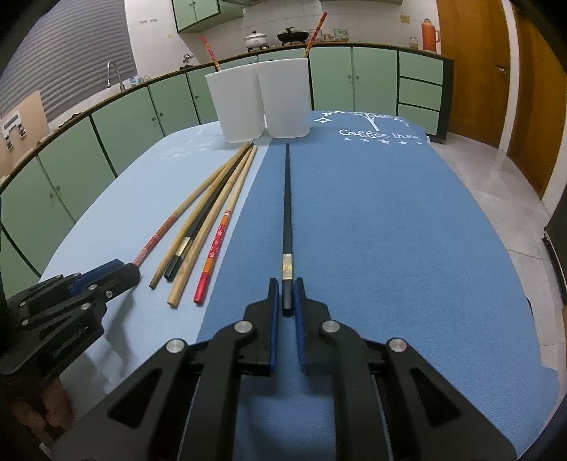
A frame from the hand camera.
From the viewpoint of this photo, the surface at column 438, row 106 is 119.5 centimeters away.
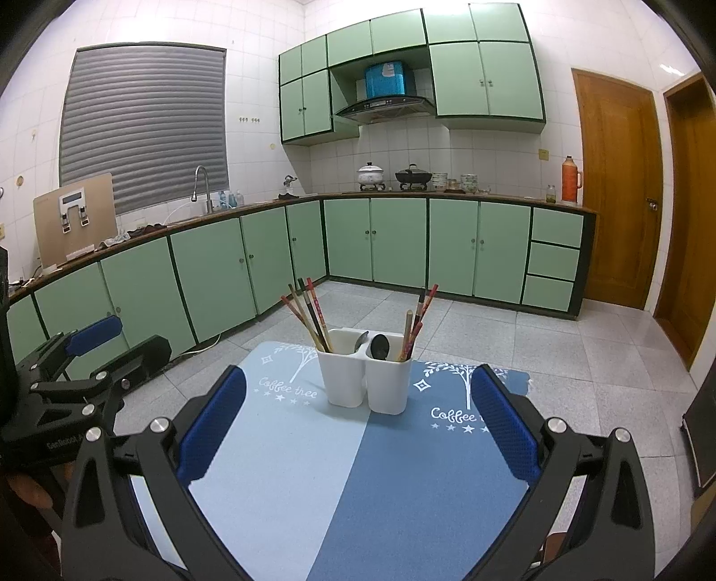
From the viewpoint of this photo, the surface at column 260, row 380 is 53.2 centimeters away.
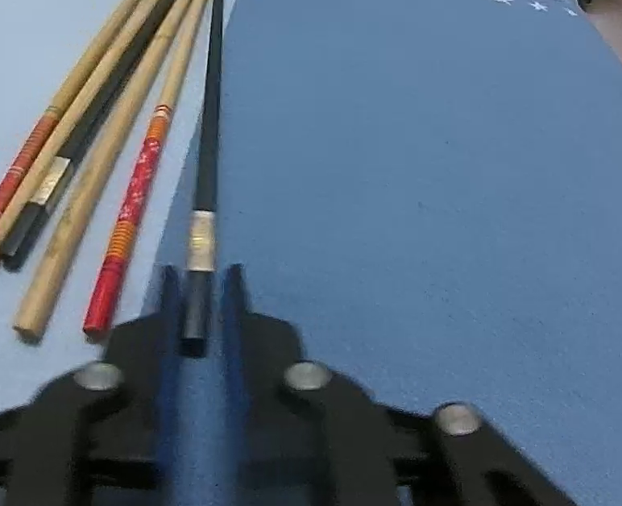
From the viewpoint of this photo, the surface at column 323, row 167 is 16.6 centimeters away.
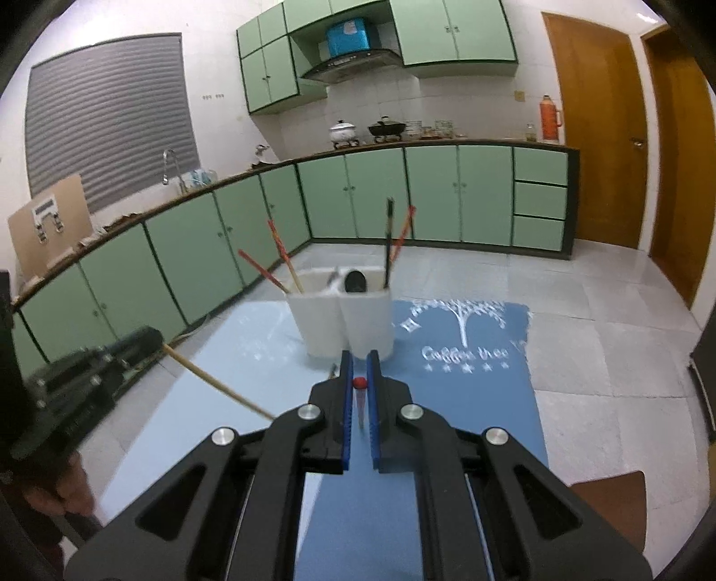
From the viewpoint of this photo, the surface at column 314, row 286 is 42.3 centimeters away.
